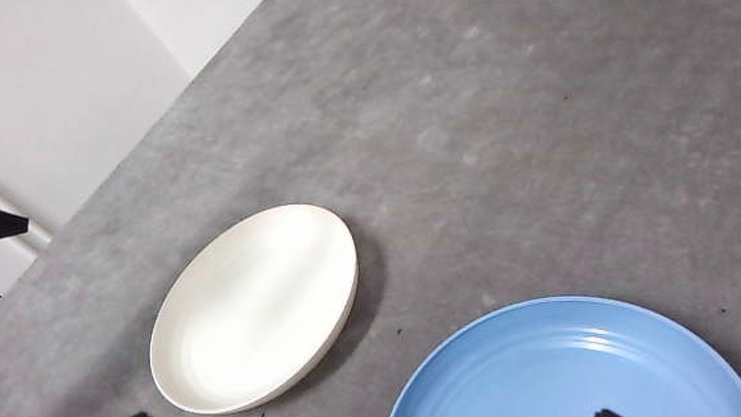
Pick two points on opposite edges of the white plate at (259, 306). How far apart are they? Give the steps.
Real size: about 19.6 cm
Edges: (167, 399), (343, 223)
Size in pixels = sqrt((343 - 167)^2 + (399 - 223)^2) = 249 px
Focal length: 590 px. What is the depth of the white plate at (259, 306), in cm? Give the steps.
Distance = focal length * real size / size in pixels = 590 * 19.6 / 249 = 46.4 cm
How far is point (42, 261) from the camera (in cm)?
74.1
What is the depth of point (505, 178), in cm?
46.6
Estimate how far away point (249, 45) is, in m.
0.821
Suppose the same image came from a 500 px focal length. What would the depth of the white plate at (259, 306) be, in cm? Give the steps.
Distance = focal length * real size / size in pixels = 500 * 19.6 / 249 = 39.4 cm
